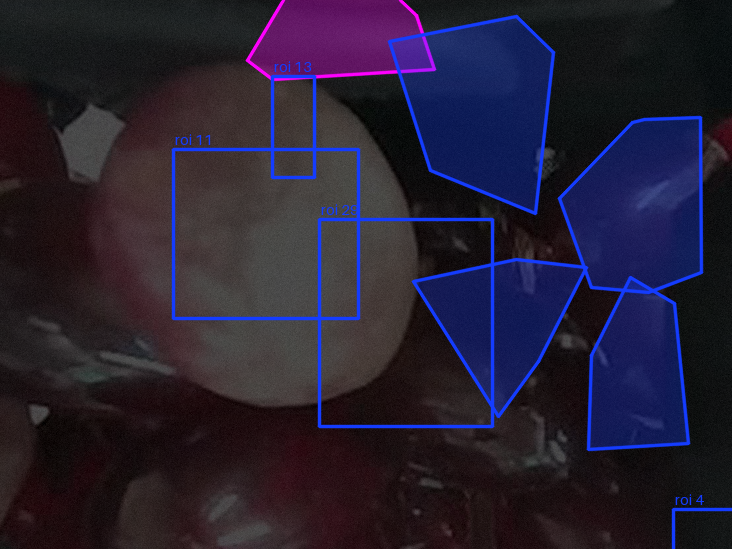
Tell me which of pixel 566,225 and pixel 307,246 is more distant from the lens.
Looks like pixel 566,225.
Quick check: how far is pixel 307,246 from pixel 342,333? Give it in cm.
It's about 0.8 centimeters.
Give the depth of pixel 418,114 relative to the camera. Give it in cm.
Roughly 7.7 centimeters from the viewpoint.
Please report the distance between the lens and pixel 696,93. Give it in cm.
Pixel 696,93 sits about 6.3 centimeters away.
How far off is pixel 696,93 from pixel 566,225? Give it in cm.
~2.5 centimeters
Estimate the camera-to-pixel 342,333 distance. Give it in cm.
Close to 6.5 centimeters.
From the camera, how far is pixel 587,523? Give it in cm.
7.5 centimeters, roughly.
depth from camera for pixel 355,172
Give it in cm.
Depth: 6.5 centimeters.
